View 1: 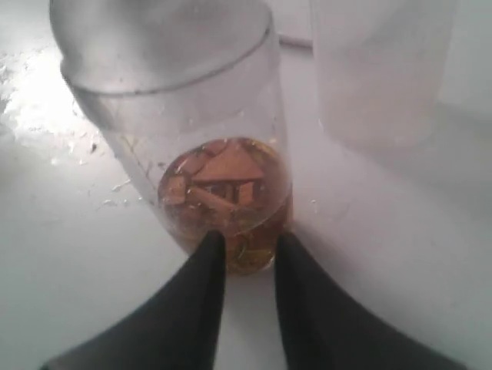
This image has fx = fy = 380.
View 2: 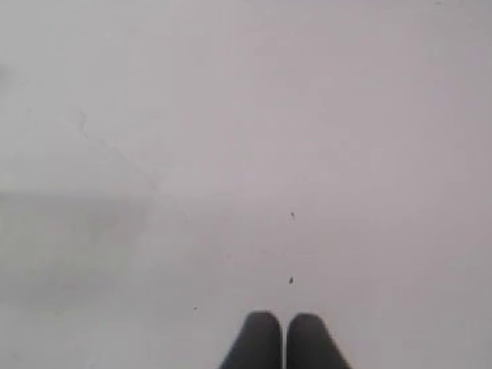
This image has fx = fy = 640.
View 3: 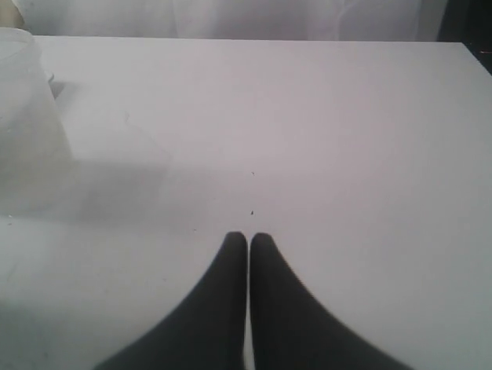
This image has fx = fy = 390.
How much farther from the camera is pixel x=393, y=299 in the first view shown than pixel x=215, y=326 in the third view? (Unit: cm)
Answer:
11.5 cm
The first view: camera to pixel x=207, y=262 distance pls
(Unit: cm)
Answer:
9.5 cm
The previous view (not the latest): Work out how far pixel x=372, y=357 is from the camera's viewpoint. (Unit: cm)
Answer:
26.6 cm
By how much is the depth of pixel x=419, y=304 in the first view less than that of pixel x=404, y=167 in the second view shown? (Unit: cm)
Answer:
20.3 cm
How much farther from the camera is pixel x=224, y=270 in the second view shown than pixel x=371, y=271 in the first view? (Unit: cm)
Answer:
11.9 cm
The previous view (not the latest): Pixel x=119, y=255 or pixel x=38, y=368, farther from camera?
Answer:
pixel x=119, y=255
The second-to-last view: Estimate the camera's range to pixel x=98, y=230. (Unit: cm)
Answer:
34.9 cm
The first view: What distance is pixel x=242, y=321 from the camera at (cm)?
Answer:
20.1 cm
